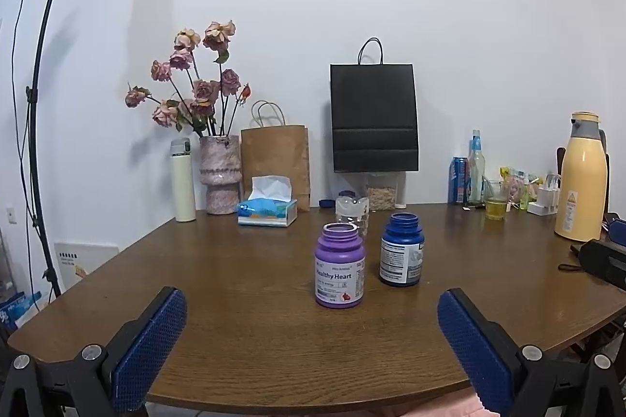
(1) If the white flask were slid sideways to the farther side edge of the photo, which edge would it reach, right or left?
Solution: right
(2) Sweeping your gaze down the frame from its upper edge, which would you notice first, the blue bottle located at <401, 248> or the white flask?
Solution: the white flask
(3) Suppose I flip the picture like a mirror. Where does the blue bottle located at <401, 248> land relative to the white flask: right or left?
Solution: left
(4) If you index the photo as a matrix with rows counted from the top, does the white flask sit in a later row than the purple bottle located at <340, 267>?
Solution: no
